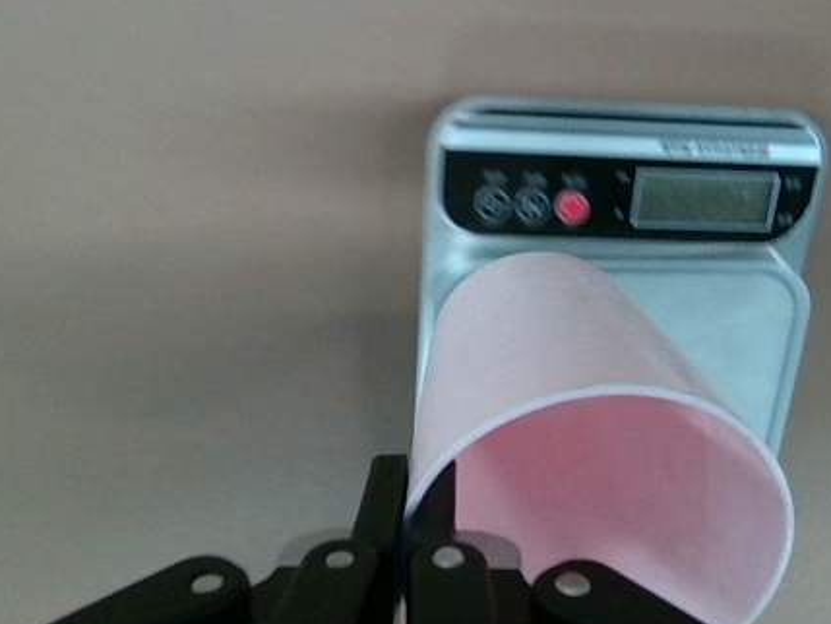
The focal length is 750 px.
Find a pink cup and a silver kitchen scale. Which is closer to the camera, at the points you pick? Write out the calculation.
Pink cup: at (593, 444), depth ≈ 21.6 cm
Silver kitchen scale: at (692, 202), depth ≈ 26.2 cm
Compare the depths: 21.6 < 26.2
Answer: pink cup
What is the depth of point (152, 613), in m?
0.10
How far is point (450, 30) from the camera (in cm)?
26.8
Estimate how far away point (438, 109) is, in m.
0.28
